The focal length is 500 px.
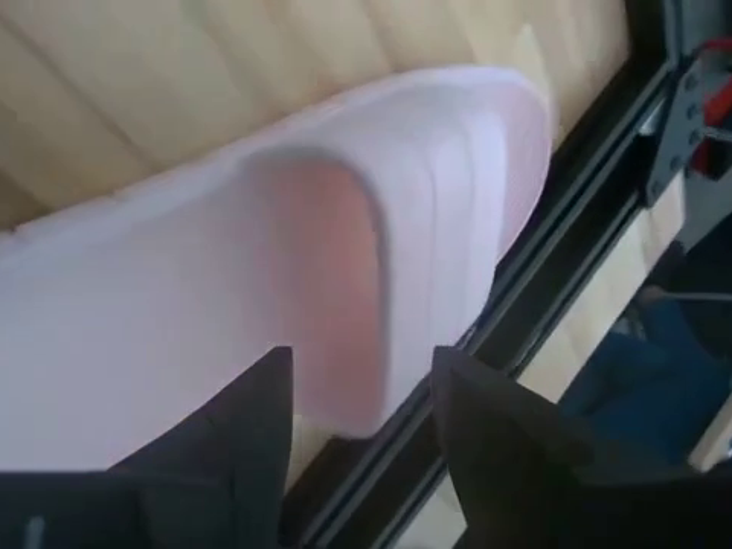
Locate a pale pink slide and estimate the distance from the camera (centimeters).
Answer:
(221, 290), 16.3 centimeters

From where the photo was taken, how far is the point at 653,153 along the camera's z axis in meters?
0.293

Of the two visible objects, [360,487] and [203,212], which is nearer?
[203,212]

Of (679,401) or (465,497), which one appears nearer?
(465,497)

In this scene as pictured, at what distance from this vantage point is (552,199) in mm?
264

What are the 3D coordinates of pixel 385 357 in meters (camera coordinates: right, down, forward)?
(0.006, 0.028, 0.168)

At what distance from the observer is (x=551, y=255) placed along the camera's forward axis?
0.940 feet

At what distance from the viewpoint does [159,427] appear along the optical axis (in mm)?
167

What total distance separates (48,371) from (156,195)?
2.42 inches

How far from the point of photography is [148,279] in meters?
0.147

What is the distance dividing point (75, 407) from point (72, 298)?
37 mm

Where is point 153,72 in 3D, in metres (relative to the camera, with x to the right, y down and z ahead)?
(-0.061, -0.058, 0.136)

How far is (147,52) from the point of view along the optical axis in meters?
0.133

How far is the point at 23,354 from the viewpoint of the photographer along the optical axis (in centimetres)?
13.2

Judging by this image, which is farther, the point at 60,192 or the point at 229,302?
the point at 229,302

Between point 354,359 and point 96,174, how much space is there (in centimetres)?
10.0

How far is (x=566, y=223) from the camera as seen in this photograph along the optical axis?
27.9 cm

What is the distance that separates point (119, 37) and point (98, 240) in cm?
5.6
